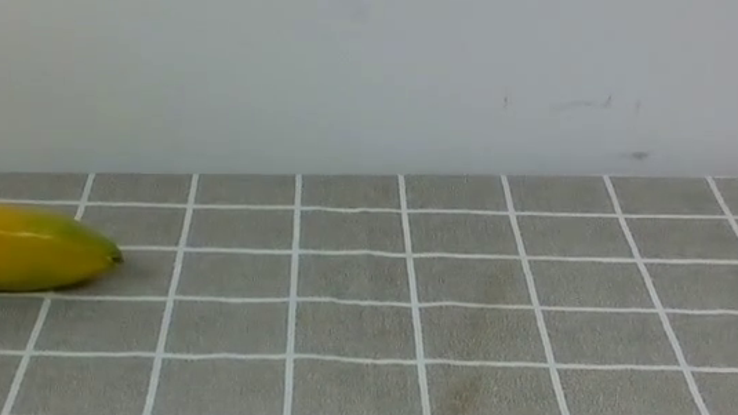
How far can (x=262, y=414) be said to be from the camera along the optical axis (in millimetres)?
426

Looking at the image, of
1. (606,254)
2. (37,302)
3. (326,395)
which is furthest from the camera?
(606,254)

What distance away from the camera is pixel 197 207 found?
56.4 cm

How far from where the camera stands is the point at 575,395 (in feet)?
1.452

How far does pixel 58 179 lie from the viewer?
0.585 meters

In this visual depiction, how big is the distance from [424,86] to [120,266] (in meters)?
0.168

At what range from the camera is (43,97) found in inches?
22.88

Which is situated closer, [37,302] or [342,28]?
[37,302]

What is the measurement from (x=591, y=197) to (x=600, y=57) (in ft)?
0.208

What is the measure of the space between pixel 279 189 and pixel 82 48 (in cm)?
11.0

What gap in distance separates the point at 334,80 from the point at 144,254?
0.413ft

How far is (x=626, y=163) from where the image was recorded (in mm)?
609

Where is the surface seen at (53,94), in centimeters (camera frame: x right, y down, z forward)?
(-14.7, -5.2, 58.1)

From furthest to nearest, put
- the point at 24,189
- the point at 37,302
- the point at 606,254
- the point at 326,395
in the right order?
the point at 24,189
the point at 606,254
the point at 37,302
the point at 326,395

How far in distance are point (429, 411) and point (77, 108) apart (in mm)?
250

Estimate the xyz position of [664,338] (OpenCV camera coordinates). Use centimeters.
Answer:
(11.1, 5.0, 47.6)

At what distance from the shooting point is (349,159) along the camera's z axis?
60.2 cm

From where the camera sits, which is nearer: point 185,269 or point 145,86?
point 185,269

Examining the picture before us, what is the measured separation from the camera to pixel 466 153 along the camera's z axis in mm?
604

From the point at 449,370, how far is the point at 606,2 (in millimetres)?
203

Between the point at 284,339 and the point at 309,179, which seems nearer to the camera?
the point at 284,339

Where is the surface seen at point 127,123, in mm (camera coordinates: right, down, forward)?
(-114, -40, 589)

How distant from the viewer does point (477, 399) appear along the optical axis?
0.437m
